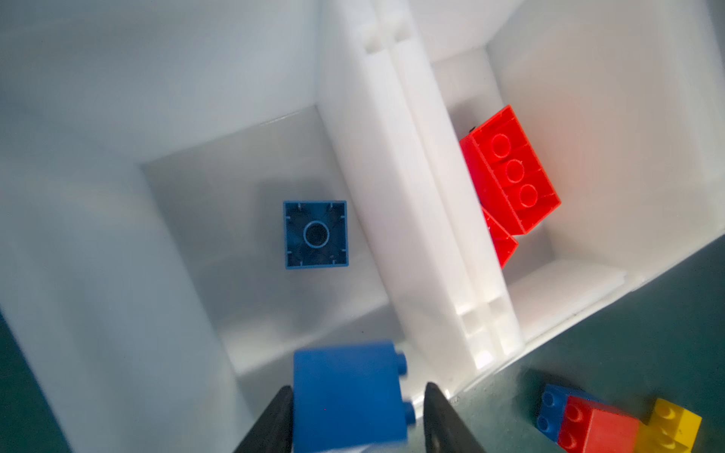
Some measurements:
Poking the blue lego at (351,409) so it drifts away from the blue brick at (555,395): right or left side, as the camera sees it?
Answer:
right
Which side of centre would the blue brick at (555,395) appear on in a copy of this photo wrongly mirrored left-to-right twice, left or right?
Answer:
right
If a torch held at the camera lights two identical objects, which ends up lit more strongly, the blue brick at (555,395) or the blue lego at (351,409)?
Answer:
the blue lego
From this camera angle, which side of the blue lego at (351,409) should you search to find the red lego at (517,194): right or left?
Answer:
right
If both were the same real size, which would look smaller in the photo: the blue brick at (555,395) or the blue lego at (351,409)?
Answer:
the blue brick
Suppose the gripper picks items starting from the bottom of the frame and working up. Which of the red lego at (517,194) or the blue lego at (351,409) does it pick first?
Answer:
the blue lego
